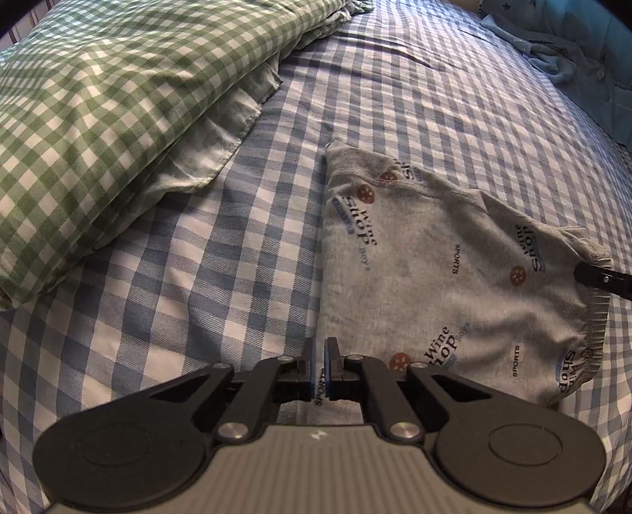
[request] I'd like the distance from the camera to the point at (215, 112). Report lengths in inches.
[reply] 9.8 inches
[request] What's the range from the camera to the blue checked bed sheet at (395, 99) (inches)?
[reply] 13.1 inches
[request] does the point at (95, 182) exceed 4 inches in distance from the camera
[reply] yes
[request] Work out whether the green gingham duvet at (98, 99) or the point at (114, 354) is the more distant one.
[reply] the point at (114, 354)
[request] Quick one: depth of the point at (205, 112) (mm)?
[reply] 242 millimeters
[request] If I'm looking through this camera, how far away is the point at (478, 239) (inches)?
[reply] 9.1 inches
